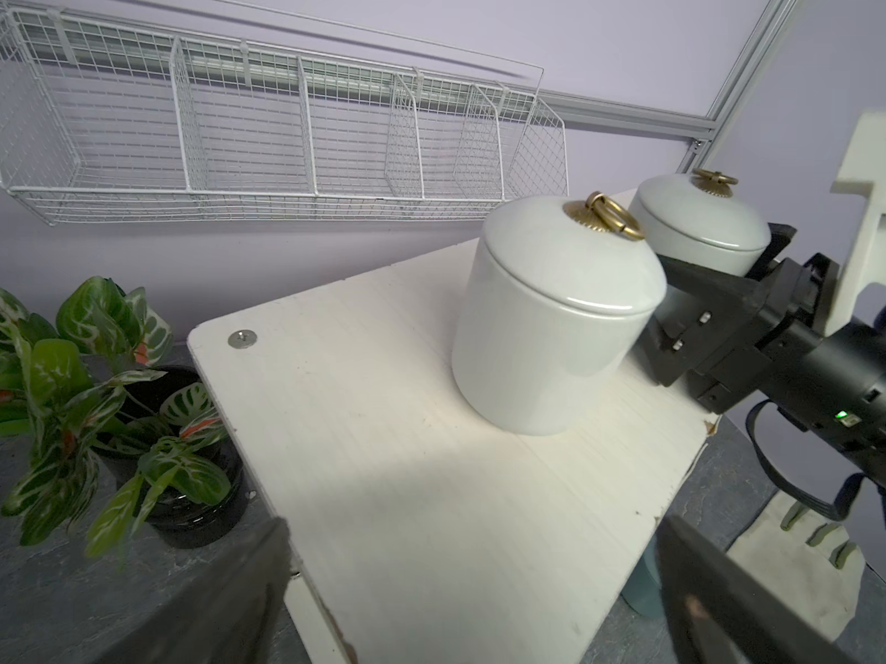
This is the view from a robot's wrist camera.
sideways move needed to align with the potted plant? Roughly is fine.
Left 30 cm
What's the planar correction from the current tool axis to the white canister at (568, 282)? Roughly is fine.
Right 3 cm, up 4 cm
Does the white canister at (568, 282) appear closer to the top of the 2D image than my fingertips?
Yes
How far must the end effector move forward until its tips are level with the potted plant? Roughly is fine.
21 cm
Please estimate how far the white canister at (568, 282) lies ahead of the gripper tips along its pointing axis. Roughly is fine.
6 cm
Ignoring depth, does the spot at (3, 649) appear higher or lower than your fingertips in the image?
Lower
